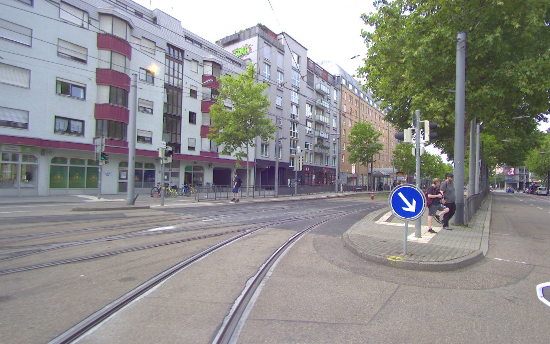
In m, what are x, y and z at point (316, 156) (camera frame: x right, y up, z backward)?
(7.61, 3.15, -54.19)

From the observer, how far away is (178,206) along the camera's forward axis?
13882 millimetres

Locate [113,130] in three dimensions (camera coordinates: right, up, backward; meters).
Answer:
(-15.35, 3.90, -26.43)

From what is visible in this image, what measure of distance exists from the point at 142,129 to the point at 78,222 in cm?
1961

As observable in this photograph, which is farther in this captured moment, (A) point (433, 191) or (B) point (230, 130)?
(B) point (230, 130)

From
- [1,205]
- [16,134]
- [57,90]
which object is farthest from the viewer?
[57,90]

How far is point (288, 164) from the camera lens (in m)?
46.5

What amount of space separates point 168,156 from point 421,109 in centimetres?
1269

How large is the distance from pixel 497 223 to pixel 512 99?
632cm

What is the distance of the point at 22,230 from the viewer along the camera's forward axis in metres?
7.26

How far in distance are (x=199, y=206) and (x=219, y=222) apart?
536cm

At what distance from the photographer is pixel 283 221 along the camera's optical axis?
10.3 metres

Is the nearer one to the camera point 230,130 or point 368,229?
point 368,229

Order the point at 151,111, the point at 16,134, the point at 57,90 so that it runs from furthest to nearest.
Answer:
the point at 151,111, the point at 57,90, the point at 16,134

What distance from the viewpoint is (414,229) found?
7992 mm

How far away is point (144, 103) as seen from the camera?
26518 mm

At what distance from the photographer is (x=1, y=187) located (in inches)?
734

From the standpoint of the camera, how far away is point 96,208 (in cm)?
1223

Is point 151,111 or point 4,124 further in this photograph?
point 151,111

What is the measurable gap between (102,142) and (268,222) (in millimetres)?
16004

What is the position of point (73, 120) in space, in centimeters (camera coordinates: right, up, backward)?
(-1593, 401, -2203)

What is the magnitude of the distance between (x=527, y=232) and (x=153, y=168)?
27.1 meters

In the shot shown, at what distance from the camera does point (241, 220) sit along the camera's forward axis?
10.1 m
